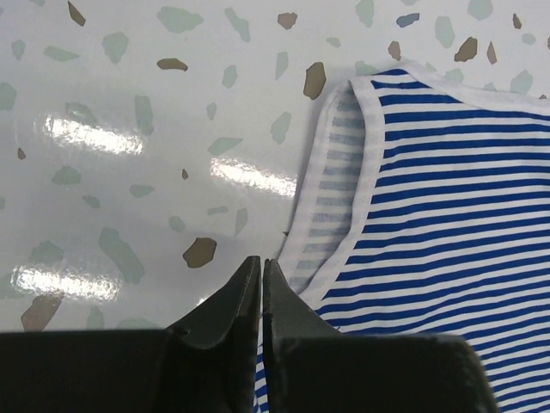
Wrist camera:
What's the z-distance of the spot at (488, 375) from the camera?
Answer: Somewhere near 243 mm.
How far from the camera would you say the spot at (221, 46) is?
Answer: The camera is 169 mm from the spot at (221, 46).
Let me know the depth of the spot at (454, 107).
Answer: About 206 mm from the camera.
If you stretched a string from the spot at (422, 264) straight to the spot at (221, 46), how long would it be?
Answer: I get 176 mm.
